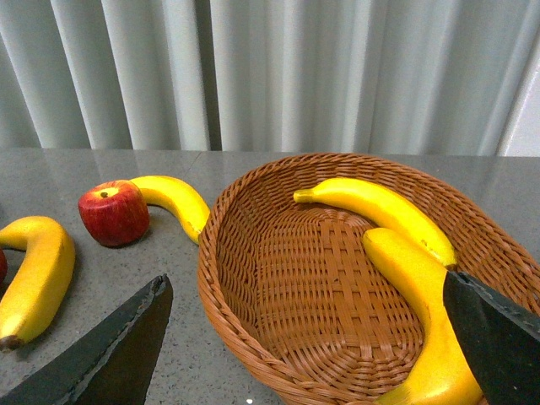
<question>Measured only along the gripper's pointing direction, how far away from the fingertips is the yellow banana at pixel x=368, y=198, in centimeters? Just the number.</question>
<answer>26.1</answer>
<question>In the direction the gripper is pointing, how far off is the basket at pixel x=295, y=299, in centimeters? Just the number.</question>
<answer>13.7</answer>
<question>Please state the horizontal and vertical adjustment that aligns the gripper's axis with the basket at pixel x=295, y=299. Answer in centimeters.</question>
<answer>1.4 right, then 14.6 down</answer>
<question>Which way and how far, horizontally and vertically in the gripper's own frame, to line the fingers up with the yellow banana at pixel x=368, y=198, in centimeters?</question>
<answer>10.3 right, then 11.4 down</answer>
